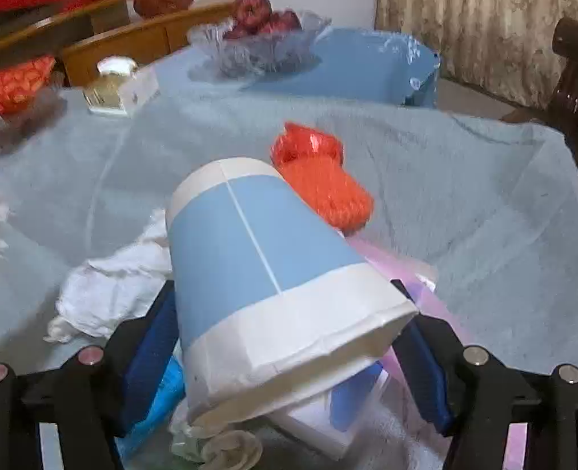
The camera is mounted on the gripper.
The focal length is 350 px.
Find the depth of pixel (x=327, y=451). In centimeters, please.
around 14.5 centimetres
Which one is farther, camera-wise: pixel (x=203, y=378) or the blue-and-white paper cup at (x=249, y=237)?
the blue-and-white paper cup at (x=249, y=237)
From the camera, how far is pixel (x=426, y=329) in centimeters?
around 8.7 centimetres
